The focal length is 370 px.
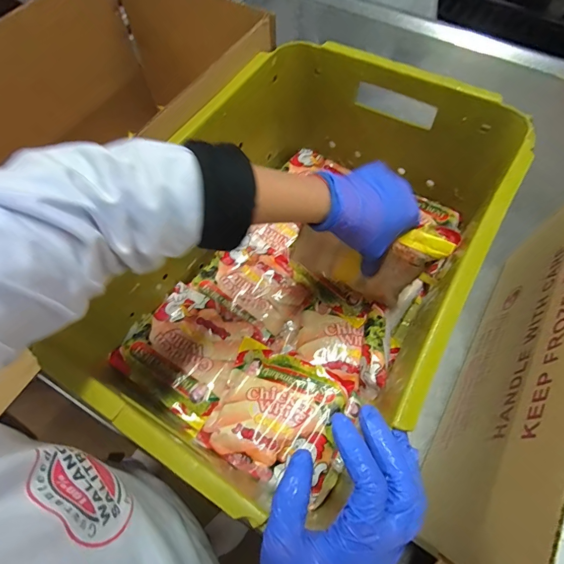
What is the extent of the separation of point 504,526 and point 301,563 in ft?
0.52

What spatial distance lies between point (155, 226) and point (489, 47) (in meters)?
1.04

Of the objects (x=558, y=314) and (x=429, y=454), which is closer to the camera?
(x=558, y=314)

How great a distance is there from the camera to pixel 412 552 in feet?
1.49

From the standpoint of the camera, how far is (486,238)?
13.54 inches

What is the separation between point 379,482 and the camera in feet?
0.75

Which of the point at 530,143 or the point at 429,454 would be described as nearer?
the point at 530,143

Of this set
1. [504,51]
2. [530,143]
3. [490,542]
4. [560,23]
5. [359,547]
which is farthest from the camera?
[560,23]

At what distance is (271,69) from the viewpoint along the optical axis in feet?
1.71

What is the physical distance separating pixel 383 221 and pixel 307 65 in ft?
1.01

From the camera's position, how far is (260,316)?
53.8 centimetres

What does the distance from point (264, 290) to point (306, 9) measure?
0.97 m

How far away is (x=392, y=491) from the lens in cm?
23.6

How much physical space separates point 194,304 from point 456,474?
0.38m

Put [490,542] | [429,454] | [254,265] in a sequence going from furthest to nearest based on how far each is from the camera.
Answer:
1. [254,265]
2. [429,454]
3. [490,542]

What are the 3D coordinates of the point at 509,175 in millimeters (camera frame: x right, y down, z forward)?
(232, -108, 382)

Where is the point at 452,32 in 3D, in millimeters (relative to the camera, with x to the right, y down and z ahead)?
(430, -627, 941)

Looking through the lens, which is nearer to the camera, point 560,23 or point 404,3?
point 404,3

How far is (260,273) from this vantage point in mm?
568

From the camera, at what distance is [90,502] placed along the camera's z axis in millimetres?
217

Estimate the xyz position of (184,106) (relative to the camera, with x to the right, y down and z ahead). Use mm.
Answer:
(-111, -200, 425)

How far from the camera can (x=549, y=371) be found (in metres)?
0.32

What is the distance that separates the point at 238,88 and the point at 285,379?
37.6 centimetres
